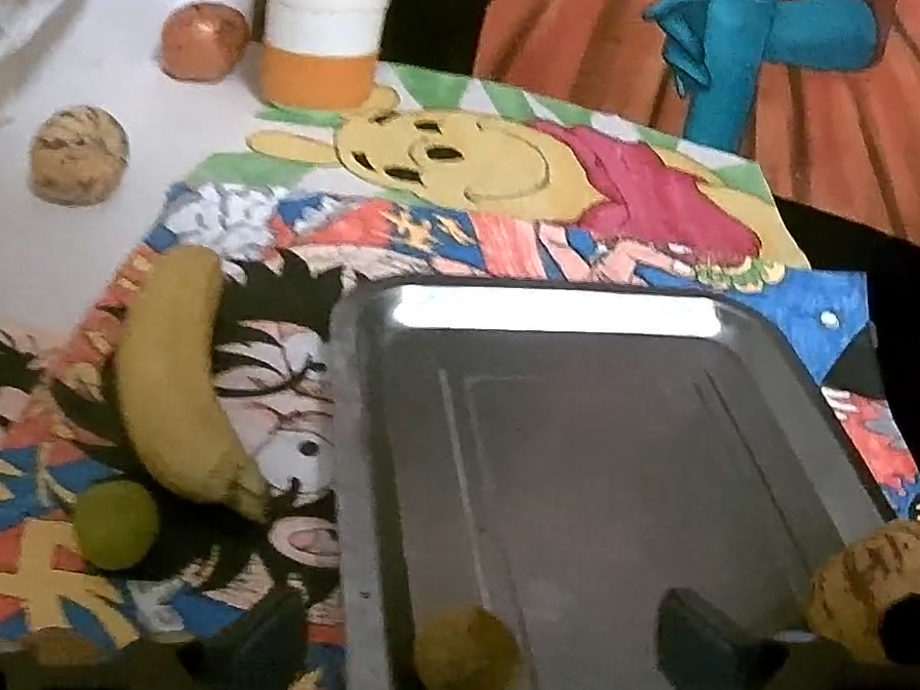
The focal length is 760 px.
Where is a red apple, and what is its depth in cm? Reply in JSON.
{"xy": [206, 42], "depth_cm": 46.7}
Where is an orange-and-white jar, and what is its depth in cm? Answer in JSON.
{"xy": [327, 30], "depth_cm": 43.9}
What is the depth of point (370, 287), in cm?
31.3
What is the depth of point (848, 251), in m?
0.838
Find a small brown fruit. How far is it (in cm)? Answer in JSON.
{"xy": [468, 657], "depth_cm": 18.6}
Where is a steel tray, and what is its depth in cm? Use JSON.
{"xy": [578, 445], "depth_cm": 28.2}
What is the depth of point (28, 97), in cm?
36.8
